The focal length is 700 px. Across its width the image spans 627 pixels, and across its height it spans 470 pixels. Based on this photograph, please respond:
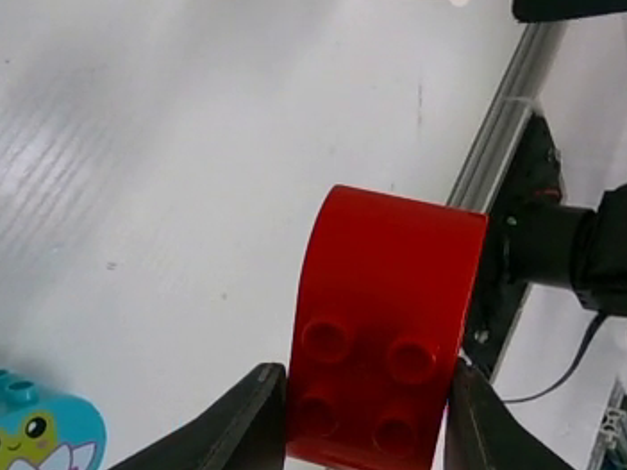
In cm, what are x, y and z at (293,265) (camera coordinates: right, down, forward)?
(-0.9, 1.6, 35.9)

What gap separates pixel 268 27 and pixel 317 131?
2.27 inches

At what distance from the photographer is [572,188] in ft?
2.109

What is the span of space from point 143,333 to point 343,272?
18.0 centimetres

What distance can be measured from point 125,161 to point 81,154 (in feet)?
0.062

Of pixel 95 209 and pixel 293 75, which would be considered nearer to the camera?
pixel 95 209

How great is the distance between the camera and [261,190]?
13.22 inches

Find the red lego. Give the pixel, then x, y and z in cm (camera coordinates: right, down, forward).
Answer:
(383, 336), at (1.3, 1.9, 12.9)

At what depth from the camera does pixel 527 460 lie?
88mm

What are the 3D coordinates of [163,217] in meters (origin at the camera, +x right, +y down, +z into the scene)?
(-0.060, -0.007, 0.293)

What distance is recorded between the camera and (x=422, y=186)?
0.450 meters

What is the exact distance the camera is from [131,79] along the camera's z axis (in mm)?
275

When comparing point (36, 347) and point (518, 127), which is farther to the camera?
point (518, 127)

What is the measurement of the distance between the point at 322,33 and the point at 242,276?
0.413 feet

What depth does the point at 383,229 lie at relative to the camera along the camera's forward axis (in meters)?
0.132

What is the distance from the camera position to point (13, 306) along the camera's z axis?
24.8 cm

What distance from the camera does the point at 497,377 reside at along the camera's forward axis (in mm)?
575

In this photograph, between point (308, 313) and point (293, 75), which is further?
point (293, 75)
